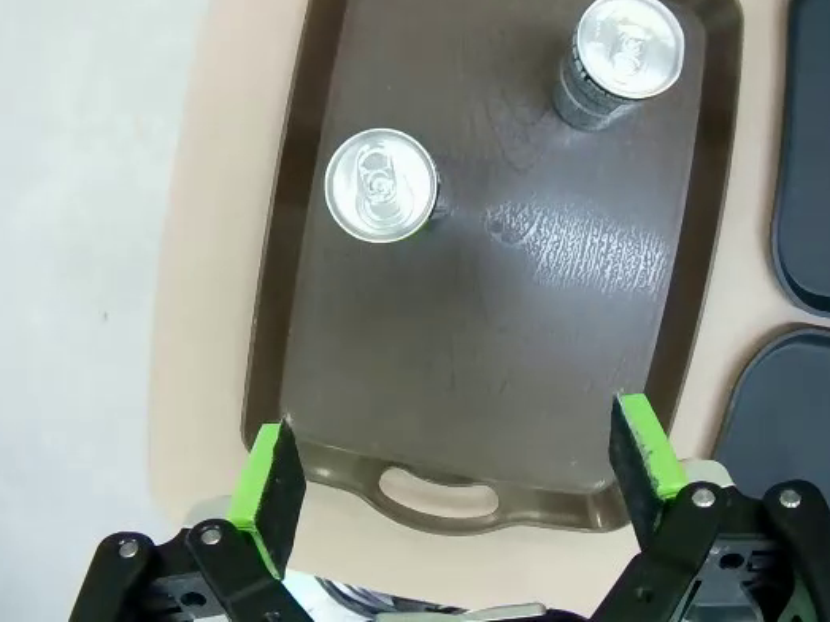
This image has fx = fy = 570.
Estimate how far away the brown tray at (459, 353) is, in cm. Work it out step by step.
True size ~ 28.2 cm
Edges: (276, 184), (708, 263)
Apparent size = sqrt((708 - 276)**2 + (263 - 184)**2) = 439 px
Distance = focal length * true size / apparent size = 570 * 28.2 / 439 = 36.6 cm
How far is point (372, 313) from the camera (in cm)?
37.9
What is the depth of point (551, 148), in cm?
35.6
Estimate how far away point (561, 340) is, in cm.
37.3
